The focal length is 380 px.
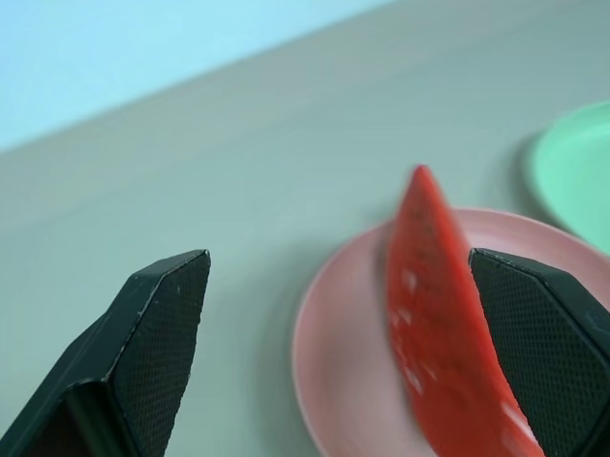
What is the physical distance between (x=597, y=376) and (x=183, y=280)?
7.8 centimetres

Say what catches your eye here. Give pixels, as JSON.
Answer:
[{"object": "wedge", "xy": [437, 316]}]

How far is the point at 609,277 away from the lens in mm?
208

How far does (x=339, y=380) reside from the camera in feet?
0.704

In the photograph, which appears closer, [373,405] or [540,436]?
[540,436]

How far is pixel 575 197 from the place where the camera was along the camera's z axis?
265mm

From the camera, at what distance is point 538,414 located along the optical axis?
0.073m

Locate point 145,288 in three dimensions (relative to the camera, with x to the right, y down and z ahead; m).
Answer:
(-0.030, 0.011, 0.072)

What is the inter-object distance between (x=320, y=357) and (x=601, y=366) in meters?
0.176

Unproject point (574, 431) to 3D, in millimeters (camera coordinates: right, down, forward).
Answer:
(45, 34, 63)

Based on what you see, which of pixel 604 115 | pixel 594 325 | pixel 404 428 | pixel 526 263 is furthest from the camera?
pixel 604 115

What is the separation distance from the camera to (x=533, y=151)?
0.298m

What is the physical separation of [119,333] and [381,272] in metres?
0.206

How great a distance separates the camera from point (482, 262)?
95 mm

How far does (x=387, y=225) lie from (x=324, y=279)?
2.22 inches

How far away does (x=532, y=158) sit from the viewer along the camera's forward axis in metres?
0.295

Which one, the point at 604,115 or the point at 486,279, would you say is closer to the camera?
the point at 486,279

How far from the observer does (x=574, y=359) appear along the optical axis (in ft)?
0.208
